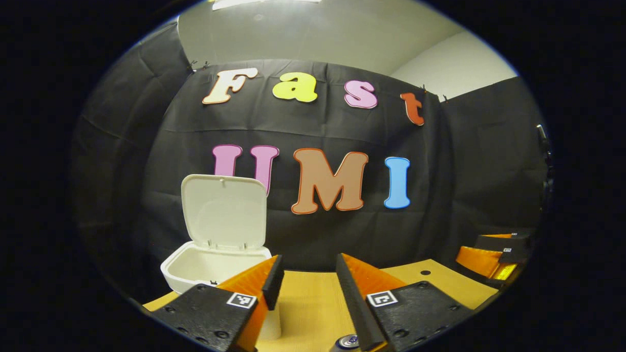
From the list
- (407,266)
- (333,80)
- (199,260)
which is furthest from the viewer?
(333,80)

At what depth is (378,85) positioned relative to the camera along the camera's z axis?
74.6cm

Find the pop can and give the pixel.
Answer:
(348,342)

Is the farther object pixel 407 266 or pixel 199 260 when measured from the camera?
pixel 407 266

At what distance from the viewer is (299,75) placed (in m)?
0.732

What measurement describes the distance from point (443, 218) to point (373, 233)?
468mm

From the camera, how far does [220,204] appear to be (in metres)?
0.295

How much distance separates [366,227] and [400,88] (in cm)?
93.4

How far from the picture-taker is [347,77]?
752 mm

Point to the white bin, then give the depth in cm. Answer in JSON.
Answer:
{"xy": [215, 266], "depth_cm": 27.5}

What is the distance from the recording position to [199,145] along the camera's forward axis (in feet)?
2.034

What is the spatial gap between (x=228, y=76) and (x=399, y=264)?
1.569 m

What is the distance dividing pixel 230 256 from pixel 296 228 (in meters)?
0.395

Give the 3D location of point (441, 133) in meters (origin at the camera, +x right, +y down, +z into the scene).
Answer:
(0.765, -0.287, 0.707)

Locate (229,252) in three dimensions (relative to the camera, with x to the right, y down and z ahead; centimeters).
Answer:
(-18.7, 19.5, 29.1)

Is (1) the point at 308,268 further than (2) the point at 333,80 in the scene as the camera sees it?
No

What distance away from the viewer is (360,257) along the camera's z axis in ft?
2.280

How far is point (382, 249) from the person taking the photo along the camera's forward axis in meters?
0.694

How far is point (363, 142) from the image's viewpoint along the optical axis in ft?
2.368
